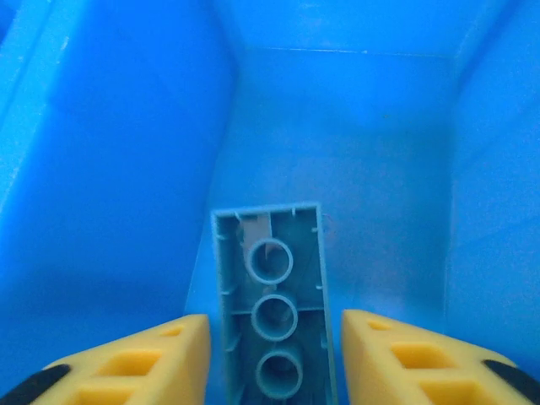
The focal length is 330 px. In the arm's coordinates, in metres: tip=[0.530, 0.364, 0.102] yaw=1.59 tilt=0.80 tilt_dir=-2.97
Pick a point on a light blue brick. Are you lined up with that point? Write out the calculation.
Light blue brick: at (272, 312)
Spot straight below the gripper: (276, 327)
Gap right in the picture ≈ -0.002 m
Gap up in the picture ≈ 0.004 m
Picture right, in the arm's axes = (cos(yaw), sin(yaw)) = (cos(1.59), sin(1.59)) = (-0.019, 1.000)
Picture up, in the arm's axes = (-sin(yaw), cos(yaw)) = (-1.000, -0.019)
Move = gap right × picture right + gap up × picture up = -0.002 × (-0.019, 1.000) + 0.004 × (-1.000, -0.019) = (-0.004, -0.002) m
Target = tip + move = (0.530, 0.364) + (-0.004, -0.002) = (0.526, 0.362) m
Length of the move = √((-0.004)² + (-0.002)²) = 0.004 m
Lined up (within 0.02 m)? 0.004 < 0.02, so yes
